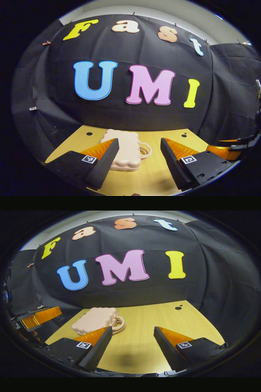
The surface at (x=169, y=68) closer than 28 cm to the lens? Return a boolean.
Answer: false
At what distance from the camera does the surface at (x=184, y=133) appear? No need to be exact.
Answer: 64 cm
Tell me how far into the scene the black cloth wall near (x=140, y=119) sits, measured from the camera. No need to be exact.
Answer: 66 cm
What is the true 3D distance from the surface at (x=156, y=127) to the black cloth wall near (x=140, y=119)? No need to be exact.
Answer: 17 cm
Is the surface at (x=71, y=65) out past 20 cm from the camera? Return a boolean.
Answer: true
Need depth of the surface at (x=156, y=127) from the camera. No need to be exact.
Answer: 69 cm
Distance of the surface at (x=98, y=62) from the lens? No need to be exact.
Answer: 53 cm
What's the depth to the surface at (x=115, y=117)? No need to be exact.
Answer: 65 cm
